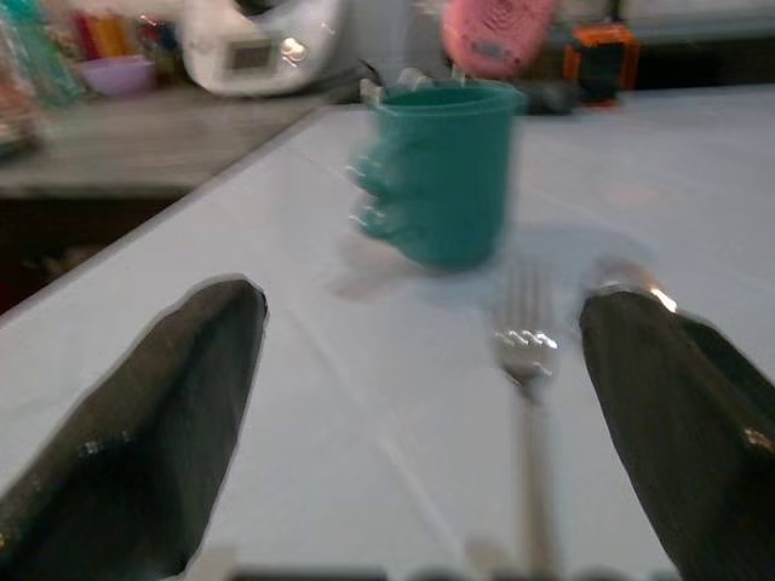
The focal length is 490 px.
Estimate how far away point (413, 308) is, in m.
0.263
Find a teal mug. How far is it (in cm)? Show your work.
Location: (434, 170)
Edge pixels: (356, 157), (507, 182)
Size in pixels = sqrt((507 - 356)^2 + (182 - 157)^2) = 153 px
True size: about 8.1 cm
Depth = focal length * true size / size in pixels = 490 * 8.1 / 153 = 25.9 cm
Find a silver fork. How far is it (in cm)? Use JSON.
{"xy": [526, 350], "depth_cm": 22.4}
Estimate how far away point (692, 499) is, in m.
0.067
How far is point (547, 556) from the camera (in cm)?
14.5
